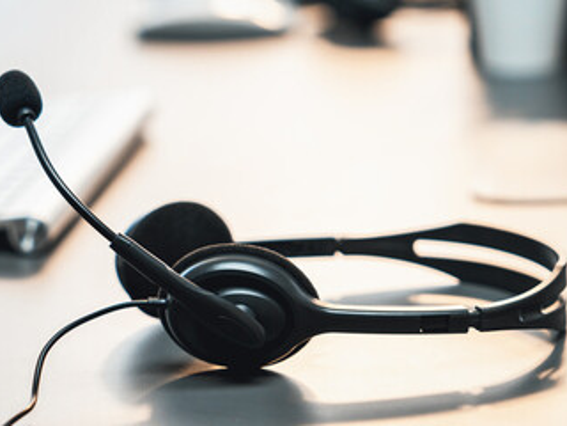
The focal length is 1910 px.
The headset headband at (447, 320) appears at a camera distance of 0.705 metres.
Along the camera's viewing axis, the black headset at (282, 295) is 0.704 metres out.
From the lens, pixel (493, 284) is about 0.809 metres away.
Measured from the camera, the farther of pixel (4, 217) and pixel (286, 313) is pixel (4, 217).
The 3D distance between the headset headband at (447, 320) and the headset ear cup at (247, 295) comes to 0.074 metres.
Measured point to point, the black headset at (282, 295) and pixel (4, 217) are 0.212 metres apart.
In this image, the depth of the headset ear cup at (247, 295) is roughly 0.707 metres.
